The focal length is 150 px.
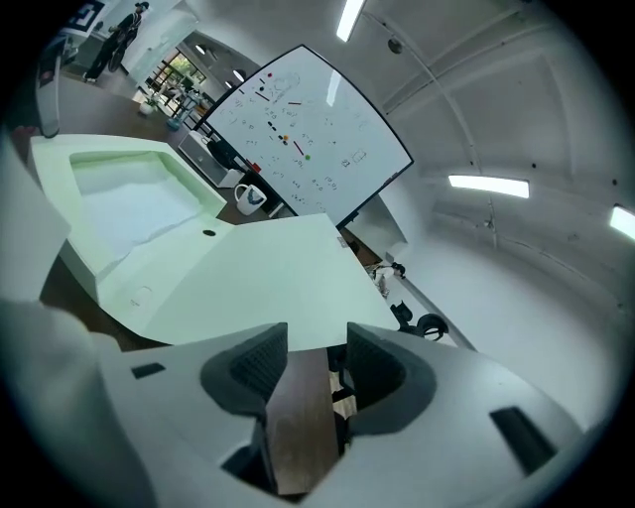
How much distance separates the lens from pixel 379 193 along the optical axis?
294.5cm

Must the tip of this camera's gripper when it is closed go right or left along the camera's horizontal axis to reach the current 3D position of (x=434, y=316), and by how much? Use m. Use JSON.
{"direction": "right", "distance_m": 0.661}

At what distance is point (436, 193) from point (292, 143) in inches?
145.71

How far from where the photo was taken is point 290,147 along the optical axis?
2.636 feet

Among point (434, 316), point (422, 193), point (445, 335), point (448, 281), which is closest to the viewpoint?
point (434, 316)

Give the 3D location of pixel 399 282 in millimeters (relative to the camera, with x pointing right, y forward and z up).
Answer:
(1862, 3081, -694)

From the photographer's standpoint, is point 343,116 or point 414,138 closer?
point 343,116

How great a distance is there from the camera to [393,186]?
2.88 meters

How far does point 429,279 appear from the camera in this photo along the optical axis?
2515 mm

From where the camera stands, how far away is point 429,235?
3.13m

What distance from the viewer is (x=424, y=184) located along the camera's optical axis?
9.411 feet

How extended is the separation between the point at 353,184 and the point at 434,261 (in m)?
2.89

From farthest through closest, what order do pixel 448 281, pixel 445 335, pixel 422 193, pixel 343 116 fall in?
pixel 422 193, pixel 448 281, pixel 445 335, pixel 343 116

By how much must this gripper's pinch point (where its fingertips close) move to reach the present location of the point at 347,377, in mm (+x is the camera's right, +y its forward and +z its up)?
(121, 339, -406)

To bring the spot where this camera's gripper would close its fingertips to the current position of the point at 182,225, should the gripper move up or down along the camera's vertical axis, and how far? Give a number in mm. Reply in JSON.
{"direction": "up", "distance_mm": 101}

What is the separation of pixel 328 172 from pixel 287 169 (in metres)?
0.26

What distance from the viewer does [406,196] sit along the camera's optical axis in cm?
297.8

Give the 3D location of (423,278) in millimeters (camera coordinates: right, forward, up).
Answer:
(2155, 2632, -544)

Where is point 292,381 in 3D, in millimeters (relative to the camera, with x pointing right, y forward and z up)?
(-38, 193, -207)

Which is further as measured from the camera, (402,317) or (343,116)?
(402,317)

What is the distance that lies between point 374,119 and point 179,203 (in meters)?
1.13

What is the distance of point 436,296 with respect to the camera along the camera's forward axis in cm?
220.8

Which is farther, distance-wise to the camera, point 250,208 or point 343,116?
point 343,116

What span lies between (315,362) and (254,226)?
314mm

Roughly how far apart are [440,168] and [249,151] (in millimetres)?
3507

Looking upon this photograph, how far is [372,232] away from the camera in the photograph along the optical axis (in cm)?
406.8

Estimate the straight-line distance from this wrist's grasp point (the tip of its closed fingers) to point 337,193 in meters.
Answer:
0.92
